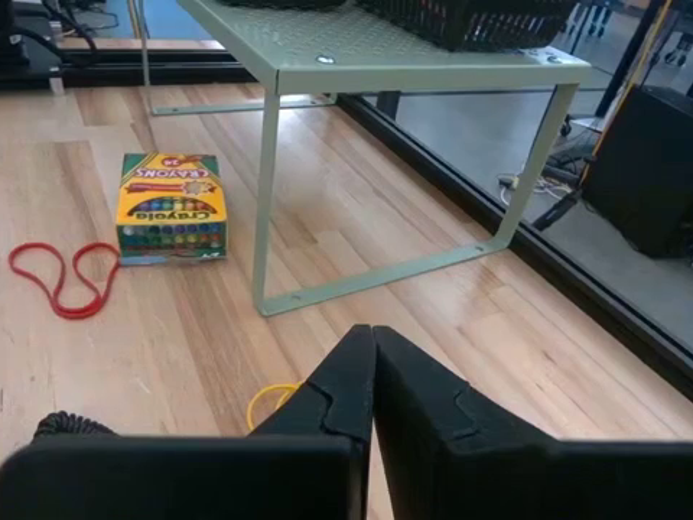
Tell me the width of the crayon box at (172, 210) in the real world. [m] It measures about 0.072 metres.
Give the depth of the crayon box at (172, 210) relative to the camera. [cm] It's about 32.6 centimetres away.
